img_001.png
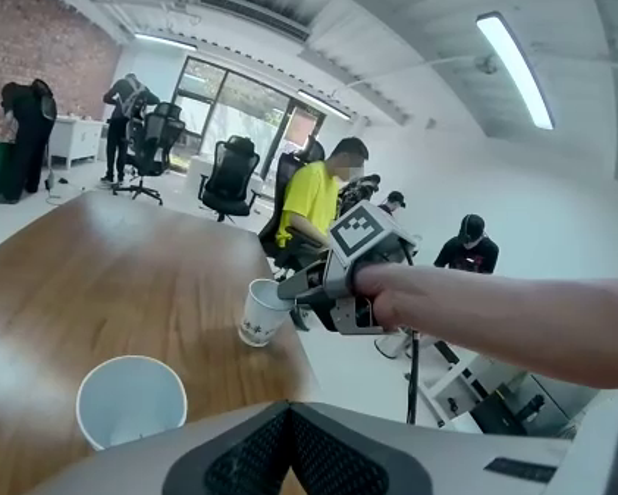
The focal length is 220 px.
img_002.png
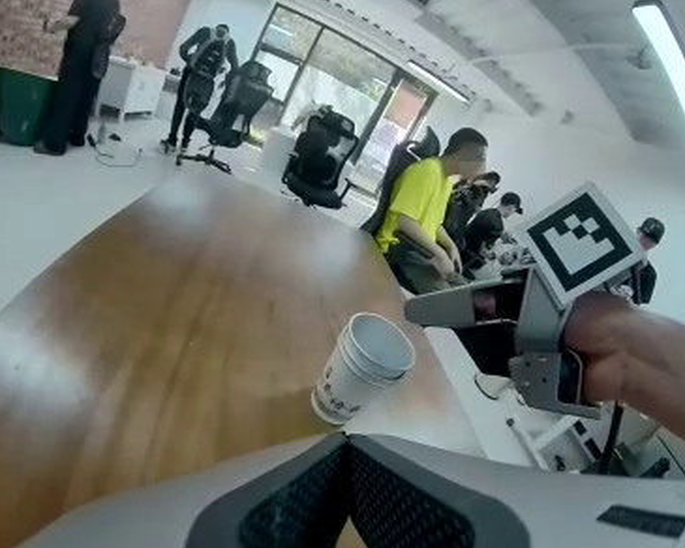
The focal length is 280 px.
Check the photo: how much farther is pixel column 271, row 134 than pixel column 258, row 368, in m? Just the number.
3.64

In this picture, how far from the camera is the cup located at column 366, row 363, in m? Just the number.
0.23

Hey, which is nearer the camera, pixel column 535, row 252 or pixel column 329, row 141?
pixel column 535, row 252

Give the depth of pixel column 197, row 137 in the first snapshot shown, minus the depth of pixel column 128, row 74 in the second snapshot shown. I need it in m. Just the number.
1.86

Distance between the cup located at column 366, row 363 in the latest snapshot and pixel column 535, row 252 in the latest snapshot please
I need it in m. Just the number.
0.16

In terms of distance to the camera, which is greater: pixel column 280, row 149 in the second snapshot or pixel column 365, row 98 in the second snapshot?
pixel column 365, row 98 in the second snapshot

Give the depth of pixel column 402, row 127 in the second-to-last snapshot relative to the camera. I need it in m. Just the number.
4.23

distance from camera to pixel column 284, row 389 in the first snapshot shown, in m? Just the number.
0.27

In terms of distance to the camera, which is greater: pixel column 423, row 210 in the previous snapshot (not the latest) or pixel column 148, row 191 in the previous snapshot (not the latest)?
pixel column 423, row 210 in the previous snapshot (not the latest)

